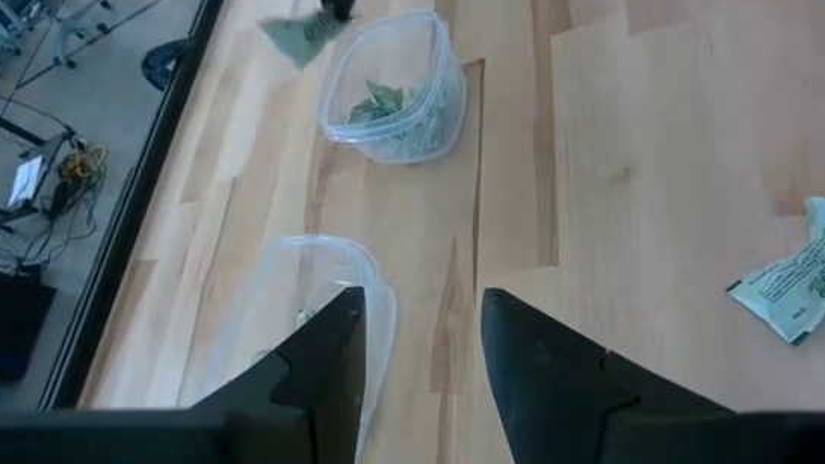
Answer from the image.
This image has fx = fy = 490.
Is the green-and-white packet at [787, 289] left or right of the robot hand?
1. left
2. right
2
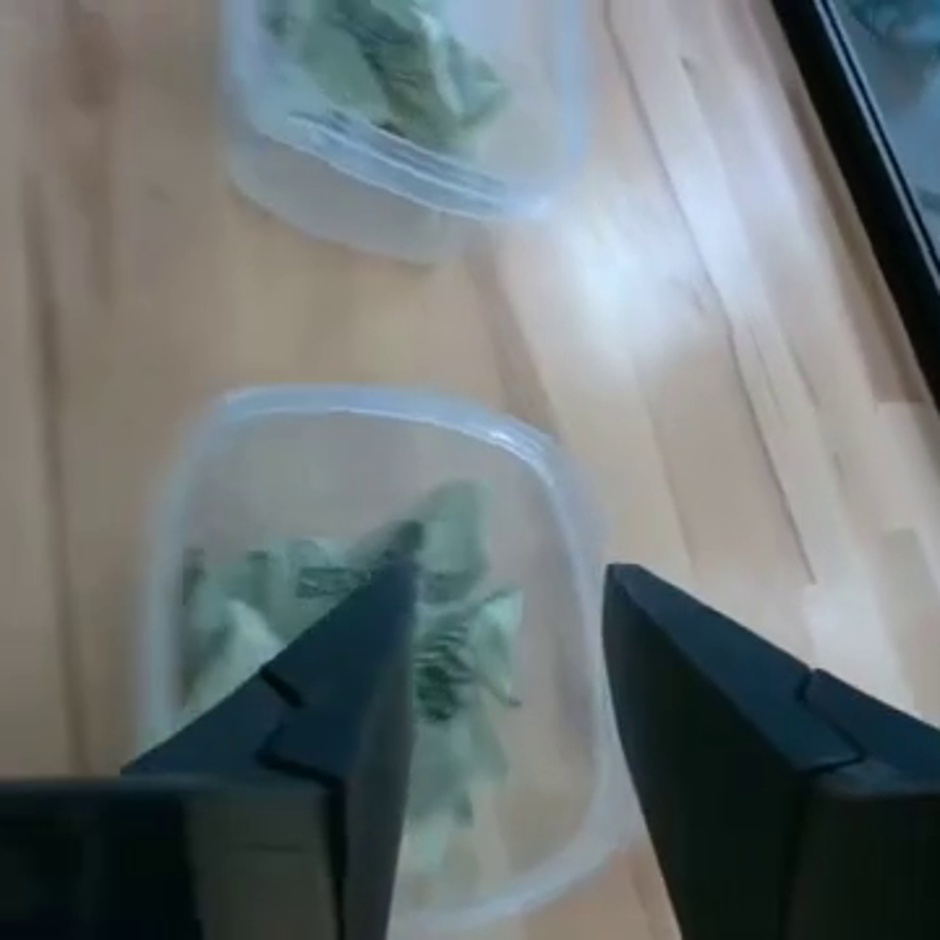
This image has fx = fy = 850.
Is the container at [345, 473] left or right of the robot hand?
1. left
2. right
1
